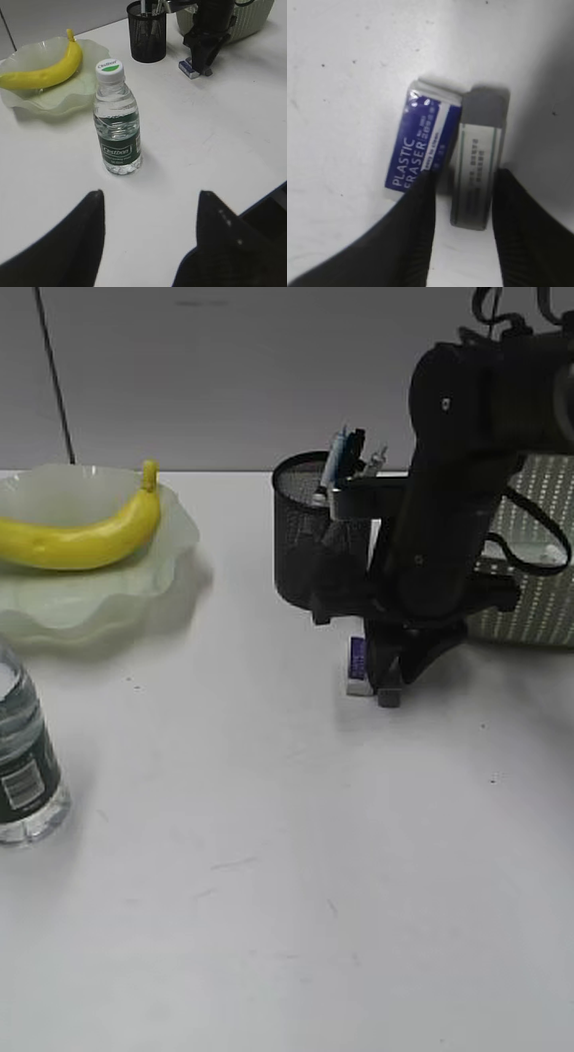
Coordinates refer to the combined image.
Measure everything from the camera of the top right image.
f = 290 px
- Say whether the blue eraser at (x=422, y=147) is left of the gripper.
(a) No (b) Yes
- (b) Yes
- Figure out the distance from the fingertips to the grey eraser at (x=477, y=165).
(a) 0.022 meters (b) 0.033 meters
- (a) 0.022 meters
